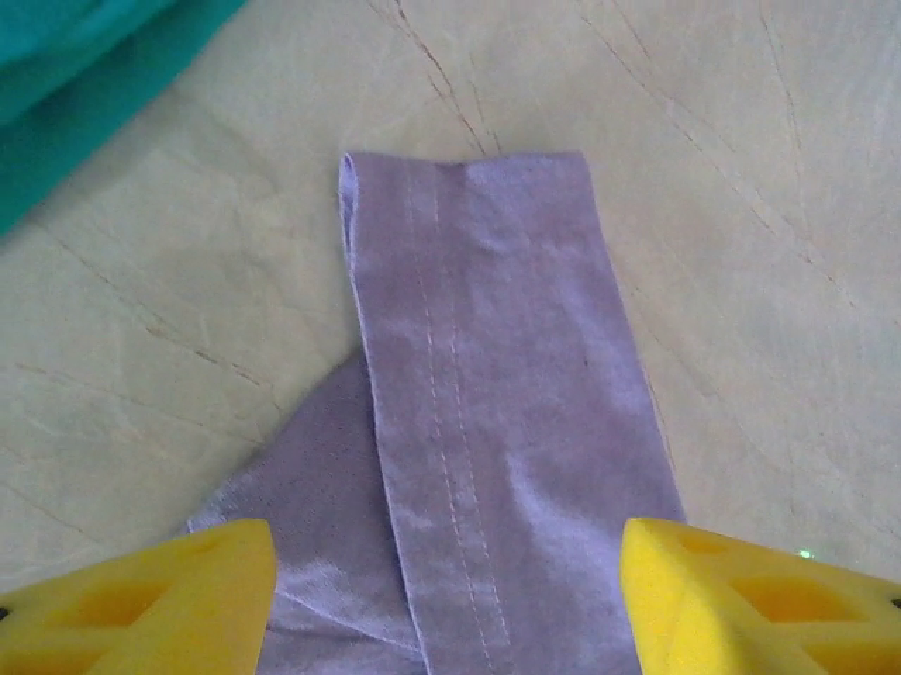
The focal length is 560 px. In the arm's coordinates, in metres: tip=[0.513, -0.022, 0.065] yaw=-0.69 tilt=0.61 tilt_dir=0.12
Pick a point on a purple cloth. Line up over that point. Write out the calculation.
Purple cloth: at (448, 535)
Where the gripper would land: (370, 486)
Offset right in the image ≈ 0.021 m
Offset up in the image ≈ -0.015 m
Image right, in the arm's axes = (cos(yaw), sin(yaw)) = (cos(-0.69), sin(-0.69)) = (0.771, -0.637)
Image up, in the arm's axes = (-sin(yaw), cos(yaw)) = (0.637, 0.771)
Move = offset right × image right + offset up × image up = 0.021 × (0.771, -0.637) + (-0.015) × (0.637, 0.771) = (0.007, -0.025) m
Goal = tip + move = (0.513, -0.022) + (0.007, -0.025) = (0.520, -0.047) m
Length of the move = √(0.007² + (-0.025)²) = 0.026 m
Lined up before the move (within 0.02 m)? 0.026 ≥ 0.02, so no
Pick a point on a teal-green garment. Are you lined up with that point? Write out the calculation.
Teal-green garment: at (82, 62)
Where the gripper would land: (370, 486)
Offset right in the image ≈ -0.053 m
Offset up in the image ≈ 0.080 m
Image right, in the arm's axes = (cos(yaw), sin(yaw)) = (cos(-0.69), sin(-0.69)) = (0.771, -0.637)
Image up, in the arm's axes = (-sin(yaw), cos(yaw)) = (0.637, 0.771)
Move = offset right × image right + offset up × image up = -0.053 × (0.771, -0.637) + 0.080 × (0.637, 0.771) = (0.010, 0.095) m
Goal = tip + move = (0.513, -0.022) + (0.010, 0.095) = (0.523, 0.073) m
Length of the move = √(0.010² + 0.095²) = 0.096 m
Lined up (within 0.02 m)? 0.096 ≥ 0.02, so no
